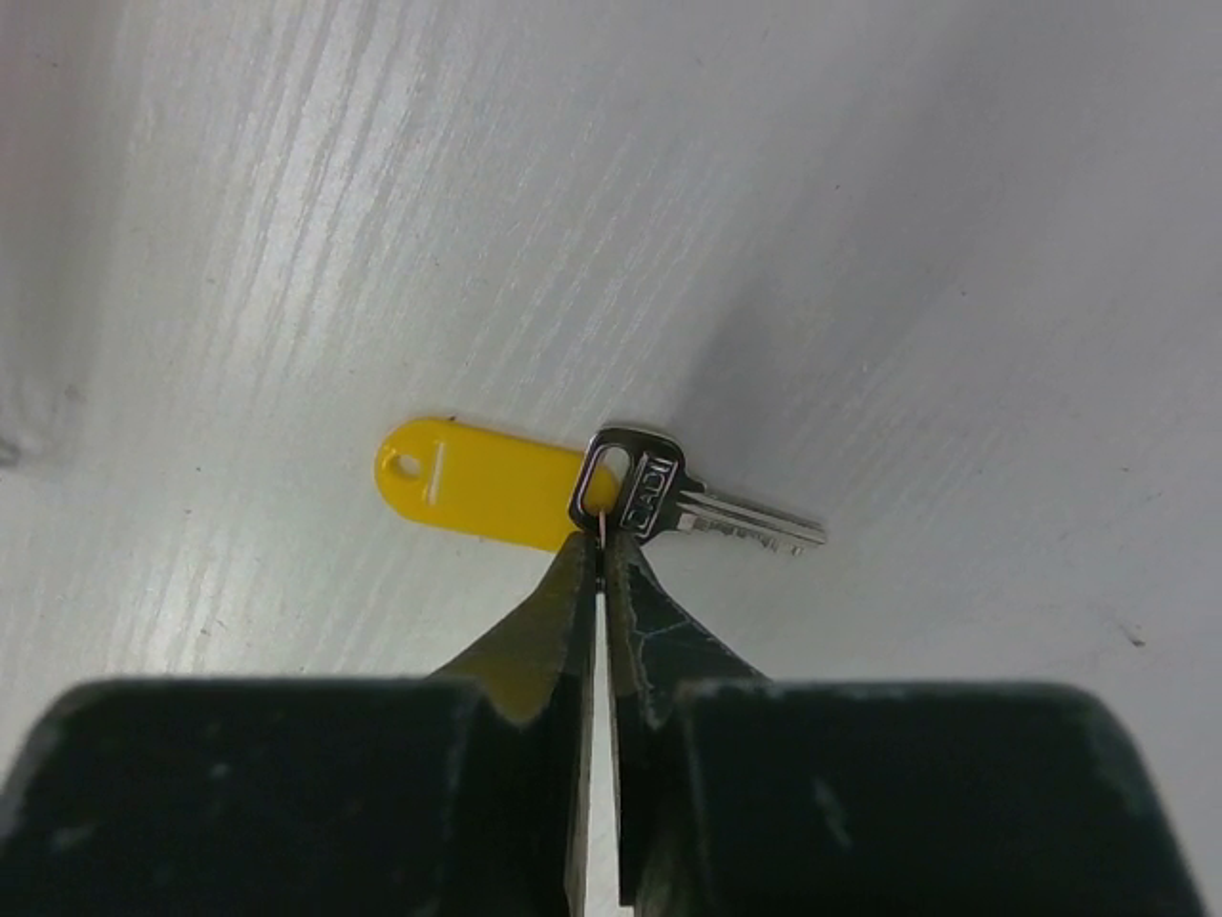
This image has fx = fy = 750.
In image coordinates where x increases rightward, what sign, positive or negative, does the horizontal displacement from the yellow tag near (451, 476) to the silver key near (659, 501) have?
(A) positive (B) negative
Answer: A
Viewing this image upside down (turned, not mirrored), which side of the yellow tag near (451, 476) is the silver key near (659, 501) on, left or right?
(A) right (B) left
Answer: B
